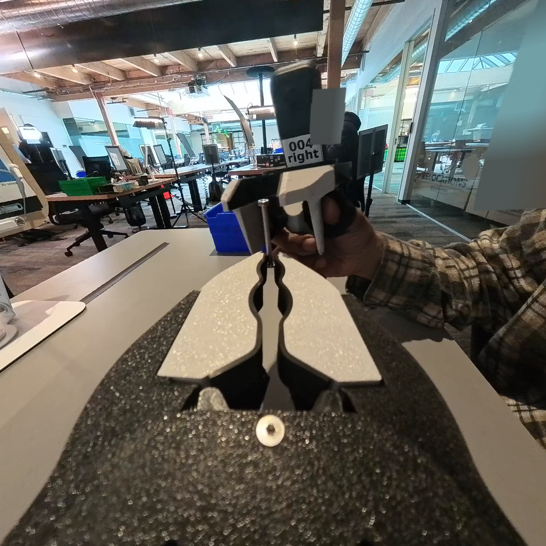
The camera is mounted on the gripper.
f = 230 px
**Please compute the straight-line distance between the spot at pixel (152, 4) and the long thin silver screw @ (266, 230).
[A] 233.5 cm
[B] 447.3 cm**
[B]

**Give the depth of the spot at pixel (464, 362) relative to the camera.
[A] 25.9 cm
[B] 16.9 cm**
[A]

**the grey table @ (88, 280) or the long thin silver screw @ (266, 230) nearer to camera
[A] the grey table
[B] the long thin silver screw**
[B]

**How far apart, point to point, are the grey table @ (88, 280) and the spot at pixel (110, 303)?
[A] 13.6 cm
[B] 6.8 cm**
[A]

**What's the depth to the spot at pixel (110, 303)?
[A] 87.6 cm
[B] 41.6 cm
[C] 184.3 cm**
[B]

